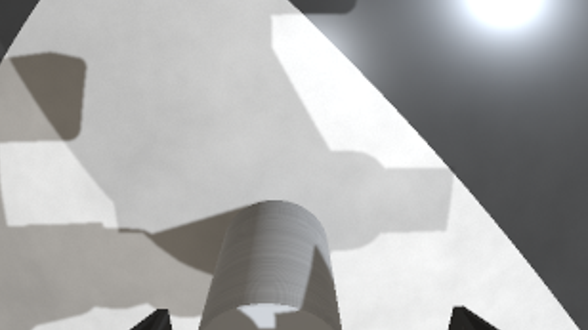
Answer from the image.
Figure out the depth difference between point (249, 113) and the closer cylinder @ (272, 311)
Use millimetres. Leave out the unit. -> 67
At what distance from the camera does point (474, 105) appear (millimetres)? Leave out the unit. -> 200
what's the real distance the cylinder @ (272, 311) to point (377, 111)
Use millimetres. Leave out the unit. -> 110
